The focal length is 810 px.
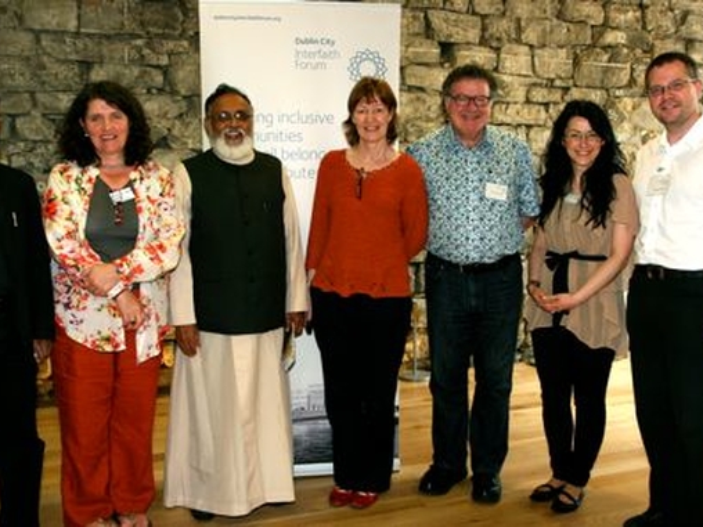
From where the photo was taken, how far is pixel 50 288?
2.61m

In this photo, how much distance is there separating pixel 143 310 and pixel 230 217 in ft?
1.47

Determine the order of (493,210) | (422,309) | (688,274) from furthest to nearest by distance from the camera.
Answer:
(422,309), (493,210), (688,274)

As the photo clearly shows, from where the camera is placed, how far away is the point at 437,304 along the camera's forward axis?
3.19 metres

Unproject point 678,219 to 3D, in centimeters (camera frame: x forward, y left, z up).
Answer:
(264, -106, 14)

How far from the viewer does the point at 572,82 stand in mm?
6036

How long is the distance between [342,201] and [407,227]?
268mm

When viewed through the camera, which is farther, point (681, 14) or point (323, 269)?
point (681, 14)

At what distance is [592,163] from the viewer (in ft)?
9.84

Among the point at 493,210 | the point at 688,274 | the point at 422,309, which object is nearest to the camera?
the point at 688,274

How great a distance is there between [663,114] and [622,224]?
1.40 feet

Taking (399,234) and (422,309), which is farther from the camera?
(422,309)

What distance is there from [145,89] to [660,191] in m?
3.21

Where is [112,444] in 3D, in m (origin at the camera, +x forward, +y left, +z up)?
(2.79, 0.83, -0.63)

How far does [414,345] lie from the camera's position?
5.62 m

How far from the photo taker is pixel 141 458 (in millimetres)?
2821

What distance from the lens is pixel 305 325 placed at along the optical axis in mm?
3134

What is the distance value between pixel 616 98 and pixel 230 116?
13.8ft

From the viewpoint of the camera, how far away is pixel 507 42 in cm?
577

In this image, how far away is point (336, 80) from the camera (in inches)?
135

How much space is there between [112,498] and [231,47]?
1.82 metres

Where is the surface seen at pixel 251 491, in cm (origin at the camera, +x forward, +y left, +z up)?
(300, 38, -85)

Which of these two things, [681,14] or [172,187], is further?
[681,14]
